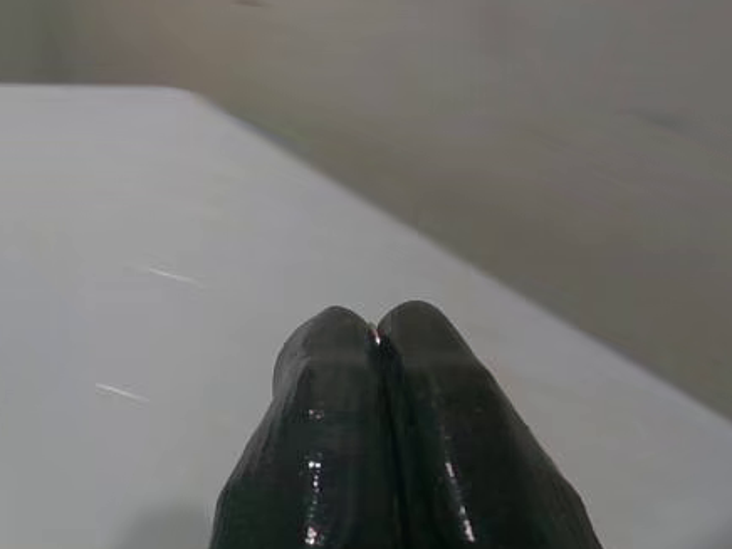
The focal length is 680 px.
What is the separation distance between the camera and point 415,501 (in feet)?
0.209

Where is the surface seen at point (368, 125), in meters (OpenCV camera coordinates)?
(0.001, -0.170, 0.786)

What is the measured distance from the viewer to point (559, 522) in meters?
0.063

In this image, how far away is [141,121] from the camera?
76.0 cm

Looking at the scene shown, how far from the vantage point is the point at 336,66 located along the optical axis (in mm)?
796

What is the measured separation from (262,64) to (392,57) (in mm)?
201

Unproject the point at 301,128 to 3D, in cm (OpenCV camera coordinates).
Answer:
(-8.1, -17.9, 84.1)

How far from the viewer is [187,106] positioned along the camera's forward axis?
2.606 feet

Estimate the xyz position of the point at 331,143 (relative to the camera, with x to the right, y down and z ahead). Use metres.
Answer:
(-0.043, -0.155, 0.814)

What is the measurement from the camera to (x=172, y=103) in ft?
2.603

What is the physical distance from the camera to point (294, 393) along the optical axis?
7.1 centimetres

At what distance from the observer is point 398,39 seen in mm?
766

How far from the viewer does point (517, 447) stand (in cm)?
6.7
